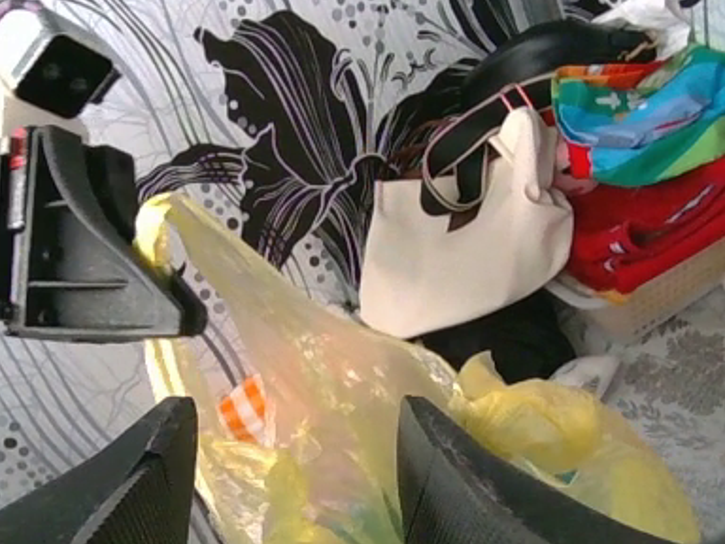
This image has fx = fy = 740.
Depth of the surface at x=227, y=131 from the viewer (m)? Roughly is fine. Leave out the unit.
0.87
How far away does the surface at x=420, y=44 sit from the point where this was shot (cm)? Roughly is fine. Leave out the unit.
96
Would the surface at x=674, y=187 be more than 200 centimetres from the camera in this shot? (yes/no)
No
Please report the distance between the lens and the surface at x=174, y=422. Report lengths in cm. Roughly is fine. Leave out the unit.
12
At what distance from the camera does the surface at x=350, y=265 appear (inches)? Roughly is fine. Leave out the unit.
40
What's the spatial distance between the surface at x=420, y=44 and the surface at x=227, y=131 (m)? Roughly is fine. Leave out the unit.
0.28
